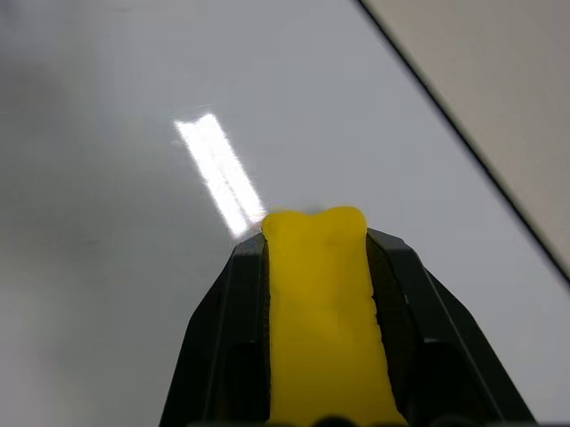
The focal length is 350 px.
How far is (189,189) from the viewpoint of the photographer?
114 mm

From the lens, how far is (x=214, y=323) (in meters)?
0.07

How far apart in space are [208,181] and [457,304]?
0.08 m

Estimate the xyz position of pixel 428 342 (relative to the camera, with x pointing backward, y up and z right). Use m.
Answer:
(-0.061, -0.023, 0.026)

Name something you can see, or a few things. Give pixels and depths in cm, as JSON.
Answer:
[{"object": "yellow eraser", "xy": [323, 311], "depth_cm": 8.2}]

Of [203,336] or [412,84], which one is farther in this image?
[412,84]

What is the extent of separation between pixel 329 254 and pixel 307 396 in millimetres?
34

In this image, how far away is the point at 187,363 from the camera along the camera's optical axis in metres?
0.06

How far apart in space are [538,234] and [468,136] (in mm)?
43

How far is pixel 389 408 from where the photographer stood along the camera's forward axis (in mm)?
70

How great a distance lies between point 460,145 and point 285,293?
0.09 meters

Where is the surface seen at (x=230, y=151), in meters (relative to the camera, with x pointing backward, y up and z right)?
(-0.120, 0.021, -0.017)

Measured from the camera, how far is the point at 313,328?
7.9cm

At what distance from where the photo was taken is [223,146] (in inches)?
4.75

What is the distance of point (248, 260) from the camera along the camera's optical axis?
0.08 meters

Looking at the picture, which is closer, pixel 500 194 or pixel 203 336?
pixel 203 336

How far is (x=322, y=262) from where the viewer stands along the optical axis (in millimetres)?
90
